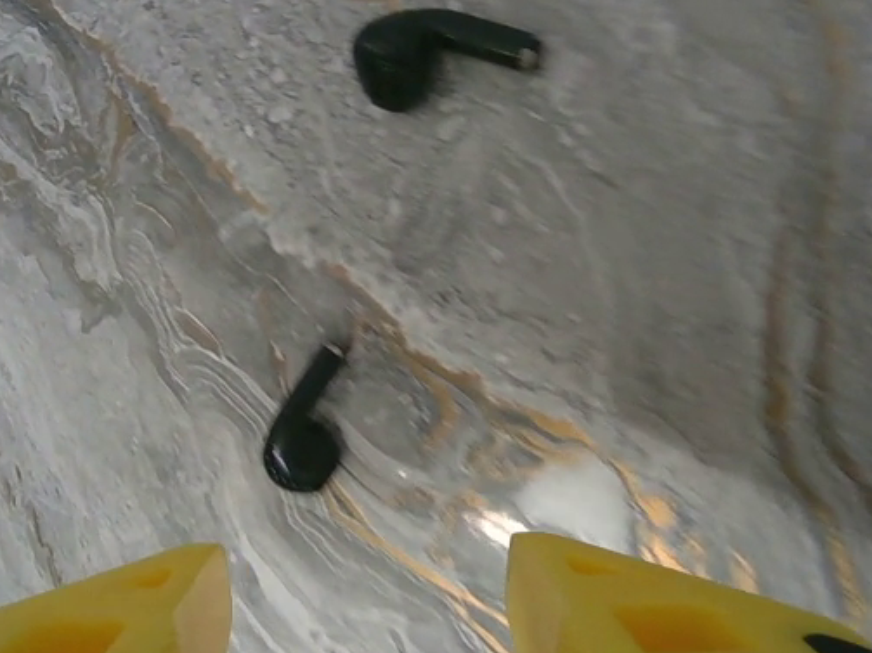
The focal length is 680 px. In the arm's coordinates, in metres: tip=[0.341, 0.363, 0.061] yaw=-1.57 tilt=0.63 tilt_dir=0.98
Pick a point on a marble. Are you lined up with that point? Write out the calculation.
Marble: at (104, 177)
Spot straight below the gripper: (482, 474)
Gap right in the picture ≈ -0.100 m
Gap up in the picture ≈ 0.063 m
Picture right, in the arm's axes = (cos(yaw), sin(yaw)) = (cos(-1.57), sin(-1.57)) = (0.001, -1.000)
Picture up, in the arm's axes = (-sin(yaw), cos(yaw)) = (1.000, 0.001)
Move = gap right * picture right + gap up * picture up = -0.100 * (0.001, -1.000) + 0.063 * (1.000, 0.001) = (0.063, 0.100) m
Goal = tip + move = (0.341, 0.363) + (0.063, 0.100) = (0.404, 0.463) m
Distance to move = sqrt(0.063^2 + 0.100^2) = 0.118 m
Lined up (within 0.02 m)? 0.118 >= 0.02, so no
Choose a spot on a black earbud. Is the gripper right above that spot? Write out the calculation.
Black earbud: at (397, 51)
Spot straight below the gripper: (482, 474)
Gap right in the picture ≈ -0.010 m
Gap up in the picture ≈ 0.078 m
Picture right, in the arm's axes = (cos(yaw), sin(yaw)) = (cos(-1.57), sin(-1.57)) = (0.001, -1.000)
Picture up, in the arm's axes = (-sin(yaw), cos(yaw)) = (1.000, 0.001)
Move = gap right * picture right + gap up * picture up = -0.010 * (0.001, -1.000) + 0.078 * (1.000, 0.001) = (0.078, 0.010) m
Goal = tip + move = (0.341, 0.363) + (0.078, 0.010) = (0.419, 0.373) m
Distance to move = sqrt(0.078^2 + 0.010^2) = 0.079 m
Lined up (within 0.02 m)? 0.079 >= 0.02, so no
